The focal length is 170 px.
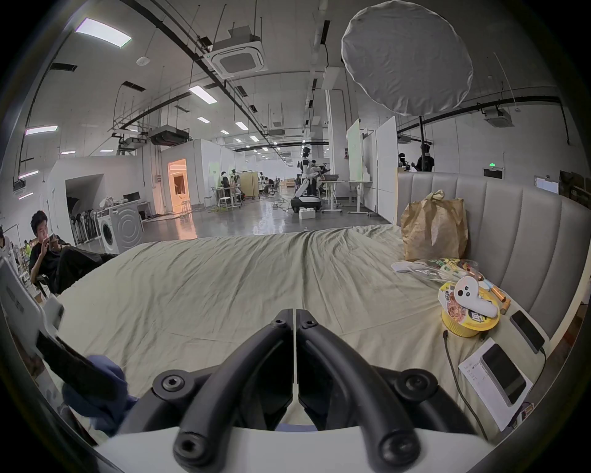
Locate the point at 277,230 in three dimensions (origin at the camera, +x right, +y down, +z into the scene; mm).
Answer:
(-317, -103, 2957)

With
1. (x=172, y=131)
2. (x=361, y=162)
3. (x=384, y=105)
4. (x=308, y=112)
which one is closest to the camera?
(x=384, y=105)

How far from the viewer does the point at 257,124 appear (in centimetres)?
650.4

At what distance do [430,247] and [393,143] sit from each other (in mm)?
2431

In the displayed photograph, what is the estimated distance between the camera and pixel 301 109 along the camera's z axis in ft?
20.039

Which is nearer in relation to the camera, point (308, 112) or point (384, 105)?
point (384, 105)

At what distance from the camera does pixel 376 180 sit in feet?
10.501

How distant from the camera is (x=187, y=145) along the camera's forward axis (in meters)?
5.566

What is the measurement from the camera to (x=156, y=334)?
30.1 centimetres

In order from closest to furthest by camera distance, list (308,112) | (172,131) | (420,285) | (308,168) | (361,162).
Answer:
(420,285) → (361,162) → (308,168) → (172,131) → (308,112)

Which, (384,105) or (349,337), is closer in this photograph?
(349,337)

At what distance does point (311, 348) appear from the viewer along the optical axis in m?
0.072

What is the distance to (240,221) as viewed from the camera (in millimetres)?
3800

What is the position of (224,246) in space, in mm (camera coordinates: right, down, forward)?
(-382, 50, 888)

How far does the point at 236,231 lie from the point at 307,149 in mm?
2501

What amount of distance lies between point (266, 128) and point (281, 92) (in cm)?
188.8

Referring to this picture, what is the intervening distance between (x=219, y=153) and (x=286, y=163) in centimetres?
303.0

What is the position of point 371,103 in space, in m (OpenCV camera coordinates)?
(2.887, -5.094, 4.969)

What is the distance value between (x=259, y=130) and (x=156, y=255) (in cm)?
742.5

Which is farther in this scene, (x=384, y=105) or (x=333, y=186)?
(x=333, y=186)

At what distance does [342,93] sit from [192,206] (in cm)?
705.4

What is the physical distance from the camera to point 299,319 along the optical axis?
93mm

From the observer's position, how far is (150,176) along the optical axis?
203.42 inches
